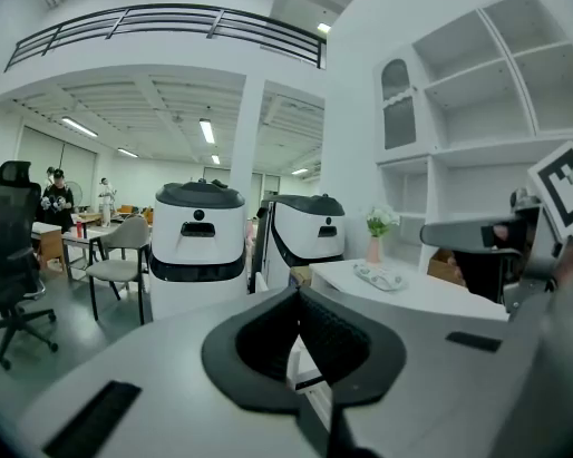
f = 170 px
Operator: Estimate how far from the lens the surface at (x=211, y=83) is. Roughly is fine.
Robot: It's about 1.6 m away.
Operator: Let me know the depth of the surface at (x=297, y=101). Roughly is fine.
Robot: It's 2.1 m away.
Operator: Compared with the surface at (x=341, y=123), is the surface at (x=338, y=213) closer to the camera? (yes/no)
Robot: Yes.
